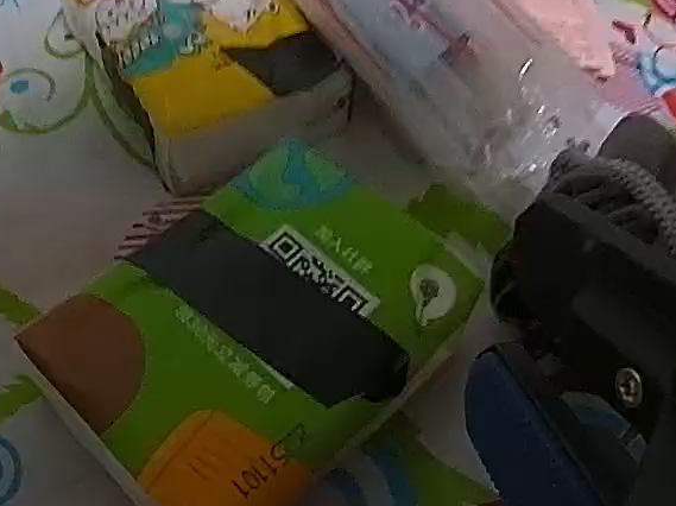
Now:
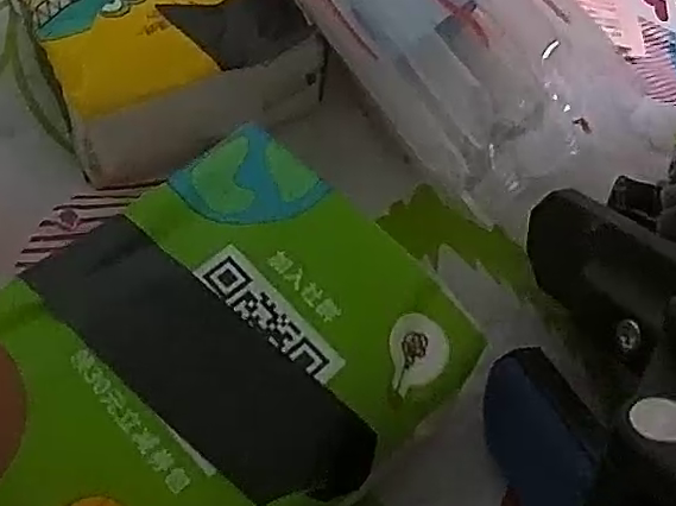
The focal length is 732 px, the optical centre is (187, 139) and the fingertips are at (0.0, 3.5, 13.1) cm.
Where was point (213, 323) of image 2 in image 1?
[278, 280]
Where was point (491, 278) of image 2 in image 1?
[488, 254]
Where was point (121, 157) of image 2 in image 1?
[195, 169]
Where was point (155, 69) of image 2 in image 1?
[223, 97]
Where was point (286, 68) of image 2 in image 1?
[323, 94]
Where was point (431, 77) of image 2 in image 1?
[437, 94]
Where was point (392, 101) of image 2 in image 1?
[407, 114]
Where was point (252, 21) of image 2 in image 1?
[294, 58]
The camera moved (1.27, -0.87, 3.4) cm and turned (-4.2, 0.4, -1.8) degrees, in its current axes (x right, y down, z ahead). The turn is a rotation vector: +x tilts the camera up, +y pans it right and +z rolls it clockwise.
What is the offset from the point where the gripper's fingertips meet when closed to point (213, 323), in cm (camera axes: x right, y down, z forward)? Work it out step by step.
In image 1: (278, 280)
Lens distortion: small
Corrected for the turn = (278, 280) rotated by (4.2, -0.4, 1.8) degrees = (268, 228)
Parallax in y = 228 - 323 = -95 px
Pixels from centre = 228 - 139 = 89 px
Depth = (focal length × move down - pixels from centre × move ahead) / parallax = (732 × (-0.87) - 89 × 3.4) / (-95) = (-636.84 - 302.6) / (-95) = -939.44 / (-95) = 9.9 cm
Right of the camera = (x - centre x) × depth / focal length = (213 - 187) × 9.9 / 732 = 0.4 cm
Down from the camera = (y - centre y) × depth / focal length = (323 - 139) × 9.9 / 732 = 2.5 cm
Offset = (right, down, depth) - fingertips = (0.4, 2.5, 9.9) - (0.0, 3.5, 13.1) = (0.4, -1.0, -3.2) cm
Between the fingers? maybe
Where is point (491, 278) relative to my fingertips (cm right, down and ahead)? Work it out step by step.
In image 1: (488, 254)
Lens distortion: noticeable, but triangulation still works here
Corrected for the turn = (488, 254) rotated by (4.2, -0.4, 1.8) degrees = (476, 208)
Parallax in y = 208 - 278 = -70 px
Pixels from centre = 208 - 139 = 69 px
Depth = (focal length × move down - pixels from centre × move ahead) / parallax = (732 × (-0.87) - 69 × 3.4) / (-70) = (-636.84 - 234.6) / (-70) = -871.44 / (-70) = 12.4 cm
Right of the camera ≈ 5.6 cm
Down from the camera ≈ 2.6 cm
Offset = (right, down, depth) - fingertips = (5.6, 2.6, 12.4) - (0.0, 3.5, 13.1) = (5.6, -0.9, -0.7) cm
Between the fingers? no
